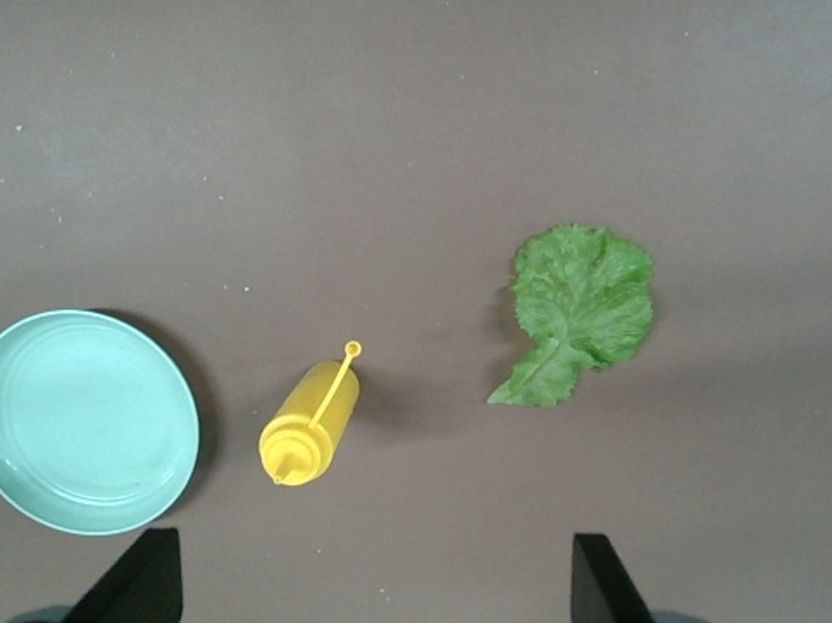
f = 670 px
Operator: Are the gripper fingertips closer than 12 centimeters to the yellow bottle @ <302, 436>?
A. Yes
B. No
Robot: B
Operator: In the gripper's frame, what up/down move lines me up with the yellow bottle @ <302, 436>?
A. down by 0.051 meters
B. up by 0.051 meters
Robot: A
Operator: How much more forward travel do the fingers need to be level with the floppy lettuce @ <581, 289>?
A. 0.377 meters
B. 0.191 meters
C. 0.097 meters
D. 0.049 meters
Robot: A
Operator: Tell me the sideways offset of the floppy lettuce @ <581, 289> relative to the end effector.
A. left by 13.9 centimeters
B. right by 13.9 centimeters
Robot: B
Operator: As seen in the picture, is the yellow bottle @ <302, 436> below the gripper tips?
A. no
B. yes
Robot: A
